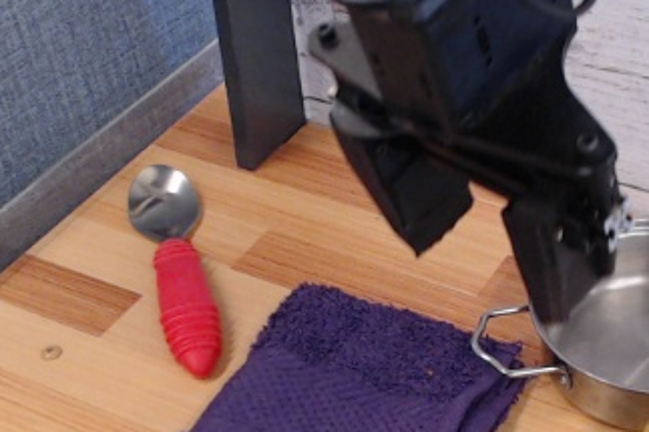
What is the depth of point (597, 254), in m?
0.329
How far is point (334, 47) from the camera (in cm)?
32.7
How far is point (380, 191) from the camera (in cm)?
34.4
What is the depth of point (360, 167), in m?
0.341
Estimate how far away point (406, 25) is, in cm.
27.1
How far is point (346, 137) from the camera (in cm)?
33.2
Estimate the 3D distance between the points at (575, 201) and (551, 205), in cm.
0.7
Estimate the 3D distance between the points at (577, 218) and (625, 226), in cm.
1.2
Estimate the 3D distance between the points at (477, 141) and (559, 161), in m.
0.023
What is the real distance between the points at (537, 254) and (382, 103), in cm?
5.6
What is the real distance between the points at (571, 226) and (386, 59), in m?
0.059
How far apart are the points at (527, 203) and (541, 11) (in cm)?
4.7
